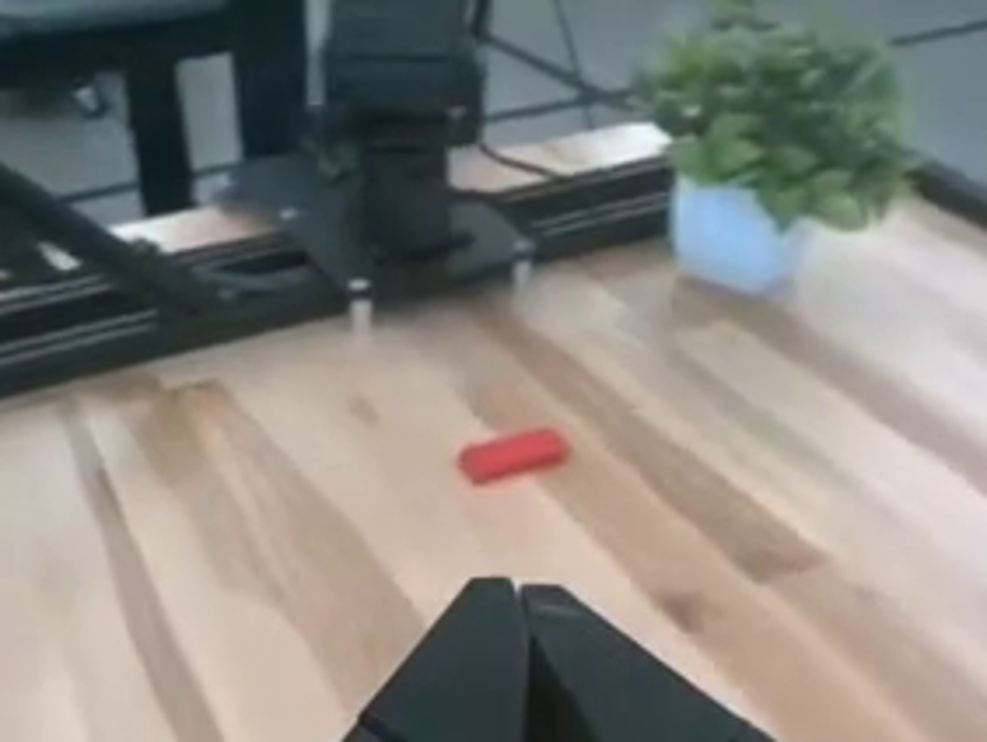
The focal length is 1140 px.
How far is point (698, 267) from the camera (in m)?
0.68
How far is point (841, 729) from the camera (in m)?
0.41
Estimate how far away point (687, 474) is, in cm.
53.2
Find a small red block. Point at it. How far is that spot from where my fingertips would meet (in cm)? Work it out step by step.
Where the fingertips would meet: pixel (520, 624), depth: about 10.9 cm
Small red block: pixel (512, 453), depth: about 53.8 cm
Forward = object depth - fingertip depth = 53.8 - 10.9 = 42.9 cm
Right of the fingertips: about 3.8 cm
Down from the fingertips: about -0.8 cm
Distance = sqrt(forward^2 + right^2 + down^2) = sqrt(42.9^2 + 3.8^2 + (-0.8)^2) = 43.1 cm
